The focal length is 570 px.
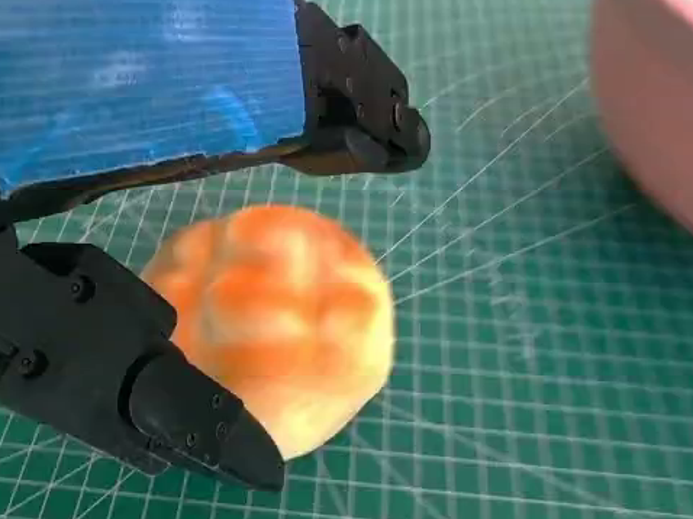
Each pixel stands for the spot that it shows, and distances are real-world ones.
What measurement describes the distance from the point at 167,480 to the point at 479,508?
0.292 feet

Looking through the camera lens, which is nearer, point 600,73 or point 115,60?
point 115,60

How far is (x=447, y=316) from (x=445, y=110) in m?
0.11

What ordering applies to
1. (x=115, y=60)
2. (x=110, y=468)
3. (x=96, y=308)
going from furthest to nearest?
(x=110, y=468), (x=96, y=308), (x=115, y=60)

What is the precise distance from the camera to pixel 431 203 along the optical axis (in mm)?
228

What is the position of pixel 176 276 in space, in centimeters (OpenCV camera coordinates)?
(-4.8, 0.5, 15.7)

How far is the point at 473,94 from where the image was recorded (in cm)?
26.7

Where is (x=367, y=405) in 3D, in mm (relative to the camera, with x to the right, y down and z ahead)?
(6, 45, 179)

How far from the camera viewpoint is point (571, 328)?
0.20 meters

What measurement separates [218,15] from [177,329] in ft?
0.32

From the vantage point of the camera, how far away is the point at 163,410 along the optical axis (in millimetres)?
89

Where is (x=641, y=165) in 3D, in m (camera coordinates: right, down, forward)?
(0.097, -0.031, 0.191)

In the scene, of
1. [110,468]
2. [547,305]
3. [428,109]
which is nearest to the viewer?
[110,468]

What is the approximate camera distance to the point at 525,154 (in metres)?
0.25

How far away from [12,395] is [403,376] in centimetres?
13.1

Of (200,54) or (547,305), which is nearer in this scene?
(200,54)

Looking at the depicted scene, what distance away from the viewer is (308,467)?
167 millimetres

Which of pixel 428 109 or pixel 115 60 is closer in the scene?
pixel 115 60

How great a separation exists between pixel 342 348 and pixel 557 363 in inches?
3.34

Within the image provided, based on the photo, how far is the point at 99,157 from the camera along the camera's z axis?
0.194ft

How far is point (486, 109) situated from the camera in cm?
26.2

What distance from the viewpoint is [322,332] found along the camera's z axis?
5.69 inches

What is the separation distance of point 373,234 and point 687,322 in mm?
113
